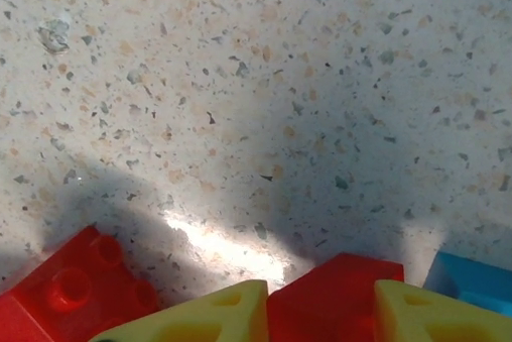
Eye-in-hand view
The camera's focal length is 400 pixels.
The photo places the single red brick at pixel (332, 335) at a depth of 0.09 m.
